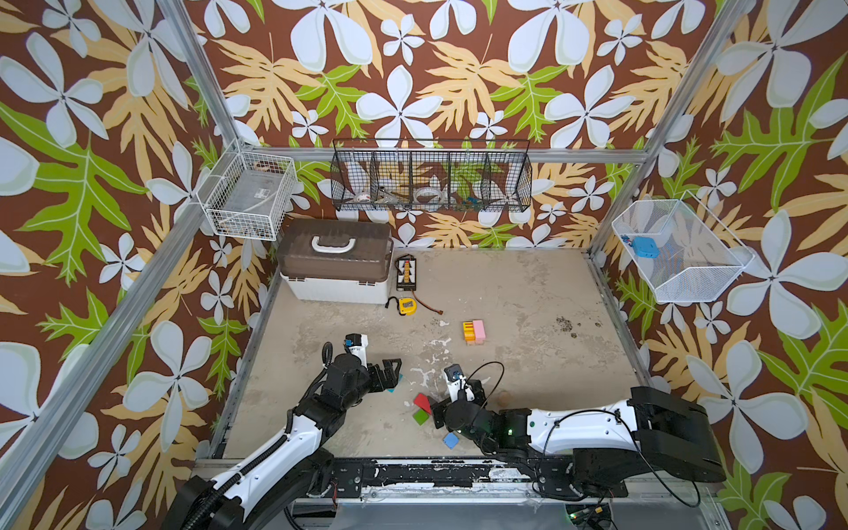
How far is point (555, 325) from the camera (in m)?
1.02
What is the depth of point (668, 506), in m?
0.73
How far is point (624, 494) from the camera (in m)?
0.74
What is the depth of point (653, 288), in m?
0.73
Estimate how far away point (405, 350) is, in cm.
97.1
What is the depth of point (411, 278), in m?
1.12
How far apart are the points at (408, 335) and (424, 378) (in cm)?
14.7
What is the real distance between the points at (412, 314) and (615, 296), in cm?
72.4
